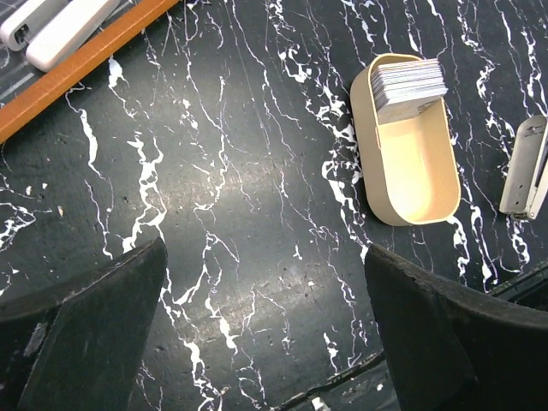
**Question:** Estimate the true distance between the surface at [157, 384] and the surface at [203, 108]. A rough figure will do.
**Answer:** 25 centimetres.

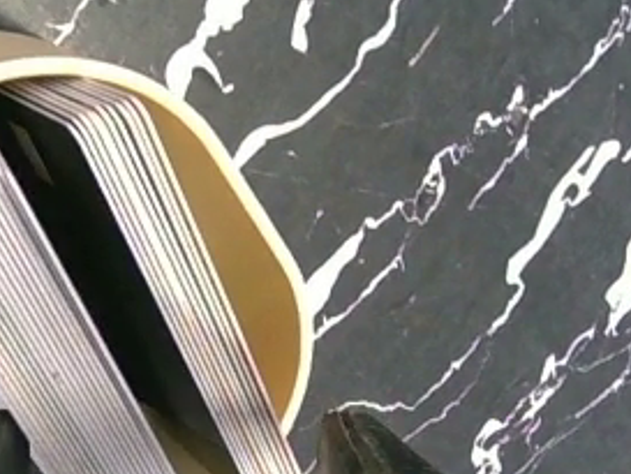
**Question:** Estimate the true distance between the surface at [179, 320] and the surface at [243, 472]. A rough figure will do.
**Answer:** 3 centimetres.

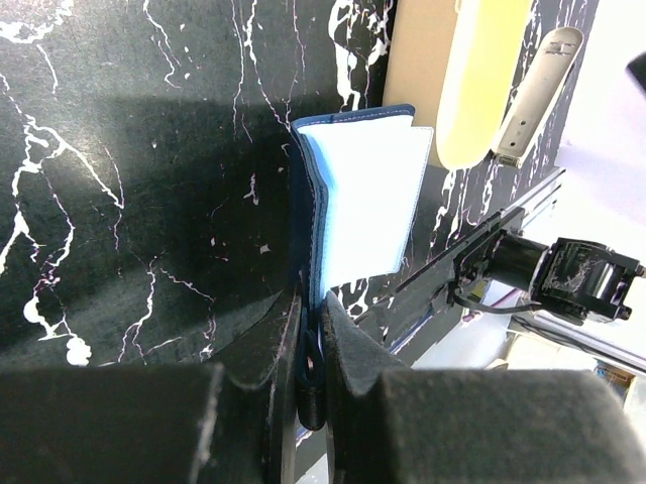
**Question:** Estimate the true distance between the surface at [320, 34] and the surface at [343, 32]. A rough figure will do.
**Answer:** 2 centimetres.

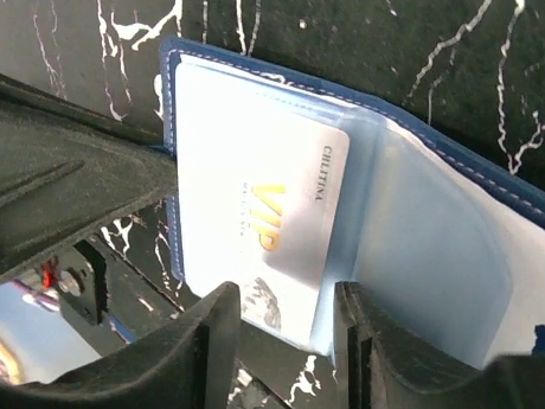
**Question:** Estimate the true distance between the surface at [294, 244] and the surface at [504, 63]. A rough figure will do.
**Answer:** 8 centimetres.

